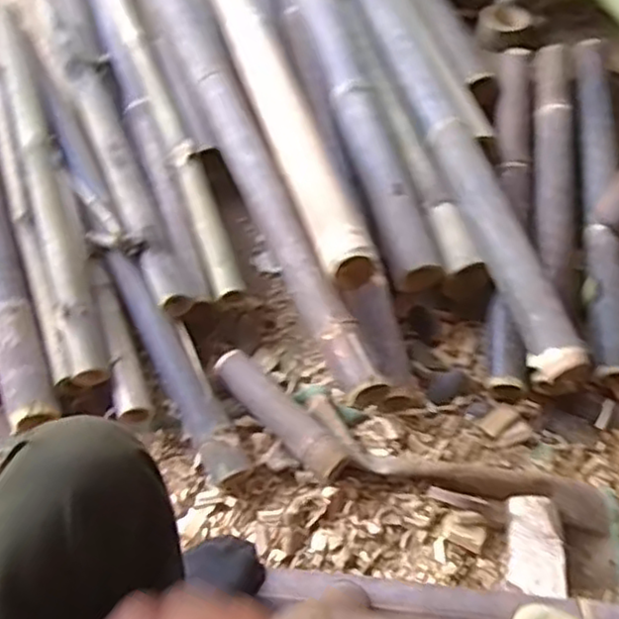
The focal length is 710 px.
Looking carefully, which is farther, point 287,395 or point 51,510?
point 287,395

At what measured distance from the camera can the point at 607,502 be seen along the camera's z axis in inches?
34.75

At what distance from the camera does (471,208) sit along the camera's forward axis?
101.6cm

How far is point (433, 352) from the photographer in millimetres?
1030

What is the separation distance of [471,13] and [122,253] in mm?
822

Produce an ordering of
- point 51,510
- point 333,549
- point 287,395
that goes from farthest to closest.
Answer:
point 287,395 > point 333,549 > point 51,510

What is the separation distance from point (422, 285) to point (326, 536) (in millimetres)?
386

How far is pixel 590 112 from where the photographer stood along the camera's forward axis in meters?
1.201

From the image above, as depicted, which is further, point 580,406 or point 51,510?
point 580,406

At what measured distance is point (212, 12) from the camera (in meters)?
1.262

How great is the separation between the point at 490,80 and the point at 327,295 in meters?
0.555

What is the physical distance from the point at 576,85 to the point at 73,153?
82.6 cm

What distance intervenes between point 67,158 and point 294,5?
49.2 centimetres

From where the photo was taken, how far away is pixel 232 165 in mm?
1094

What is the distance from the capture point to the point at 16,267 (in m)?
1.067

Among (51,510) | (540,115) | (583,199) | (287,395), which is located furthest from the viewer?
(540,115)

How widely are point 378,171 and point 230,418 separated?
0.420 m

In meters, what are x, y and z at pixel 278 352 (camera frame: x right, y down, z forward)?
(-0.045, 0.065, 1.034)

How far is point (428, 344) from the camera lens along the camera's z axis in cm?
103.9

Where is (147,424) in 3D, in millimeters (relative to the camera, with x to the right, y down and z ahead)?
(-217, 156, 936)

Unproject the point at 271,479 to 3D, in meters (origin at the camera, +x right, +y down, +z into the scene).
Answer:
(-0.050, 0.229, 0.925)

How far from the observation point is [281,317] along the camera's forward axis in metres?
1.069

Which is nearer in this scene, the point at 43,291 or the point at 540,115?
the point at 43,291
